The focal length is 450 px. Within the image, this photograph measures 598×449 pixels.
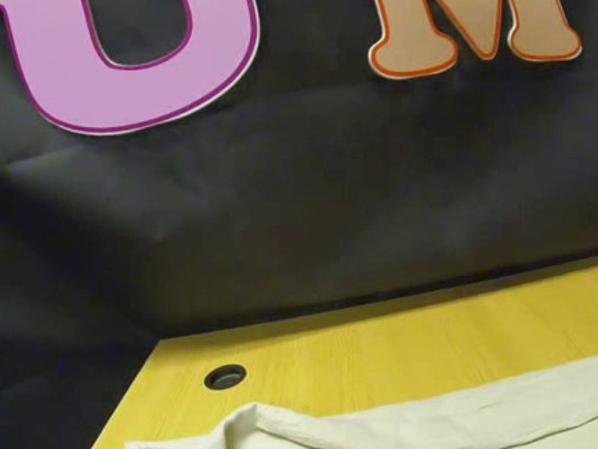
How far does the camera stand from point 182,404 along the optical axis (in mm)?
444

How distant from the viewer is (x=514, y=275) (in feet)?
1.85

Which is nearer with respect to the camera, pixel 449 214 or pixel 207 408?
pixel 207 408

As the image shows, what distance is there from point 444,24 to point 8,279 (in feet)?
2.04

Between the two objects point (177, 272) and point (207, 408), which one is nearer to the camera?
point (207, 408)

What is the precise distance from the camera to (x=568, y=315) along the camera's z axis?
44.1cm

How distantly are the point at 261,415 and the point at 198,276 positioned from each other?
0.770ft

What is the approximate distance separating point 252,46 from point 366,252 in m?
0.29

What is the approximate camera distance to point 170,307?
1.818 feet

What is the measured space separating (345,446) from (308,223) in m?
0.28

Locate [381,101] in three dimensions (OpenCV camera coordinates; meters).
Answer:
(0.088, -0.149, 0.447)

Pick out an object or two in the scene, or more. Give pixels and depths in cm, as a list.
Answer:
- wooden table (478,336): 45.2 cm

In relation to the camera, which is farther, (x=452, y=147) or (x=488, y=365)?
(x=452, y=147)

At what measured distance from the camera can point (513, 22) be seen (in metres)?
0.42

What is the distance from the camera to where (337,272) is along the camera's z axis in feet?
1.75

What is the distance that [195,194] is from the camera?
1.540 feet

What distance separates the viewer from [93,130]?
0.43 m

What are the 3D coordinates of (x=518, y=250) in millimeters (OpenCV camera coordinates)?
(290, 29, 533)
